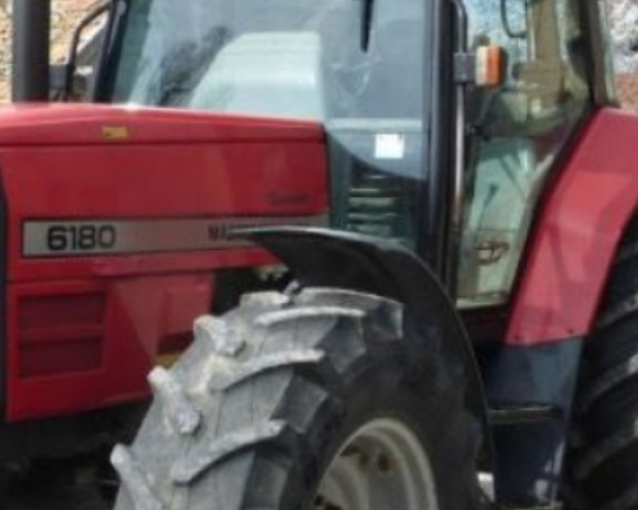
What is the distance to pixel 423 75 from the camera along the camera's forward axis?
5067 mm

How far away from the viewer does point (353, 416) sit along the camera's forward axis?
383 centimetres

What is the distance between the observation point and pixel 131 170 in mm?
4326

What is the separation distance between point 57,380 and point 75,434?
0.76 ft

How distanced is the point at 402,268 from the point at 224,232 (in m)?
0.61

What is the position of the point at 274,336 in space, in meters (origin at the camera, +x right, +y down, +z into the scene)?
(-0.10, 0.18, 3.78)

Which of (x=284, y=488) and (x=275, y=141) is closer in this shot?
(x=284, y=488)

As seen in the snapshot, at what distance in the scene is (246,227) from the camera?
465 cm

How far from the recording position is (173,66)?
5.35 meters

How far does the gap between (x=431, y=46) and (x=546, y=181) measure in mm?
804

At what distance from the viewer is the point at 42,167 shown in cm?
409

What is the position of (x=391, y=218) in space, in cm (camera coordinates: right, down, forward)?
(21, -10, 510)

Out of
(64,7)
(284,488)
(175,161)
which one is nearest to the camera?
(284,488)

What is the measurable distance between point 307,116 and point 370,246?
1.03 metres

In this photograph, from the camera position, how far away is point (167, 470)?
355cm

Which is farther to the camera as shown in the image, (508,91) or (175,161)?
(508,91)

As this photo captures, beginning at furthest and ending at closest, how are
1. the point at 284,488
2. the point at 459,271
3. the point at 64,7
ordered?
the point at 64,7 → the point at 459,271 → the point at 284,488

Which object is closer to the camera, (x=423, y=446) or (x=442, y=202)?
(x=423, y=446)

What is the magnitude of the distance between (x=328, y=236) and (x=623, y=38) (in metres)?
20.1

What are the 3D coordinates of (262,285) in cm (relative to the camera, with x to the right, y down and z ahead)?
(-15, 8, 479)

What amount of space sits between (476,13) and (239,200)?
3.81ft

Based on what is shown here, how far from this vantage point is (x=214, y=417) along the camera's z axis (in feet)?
11.8

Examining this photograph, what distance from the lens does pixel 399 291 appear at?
426cm
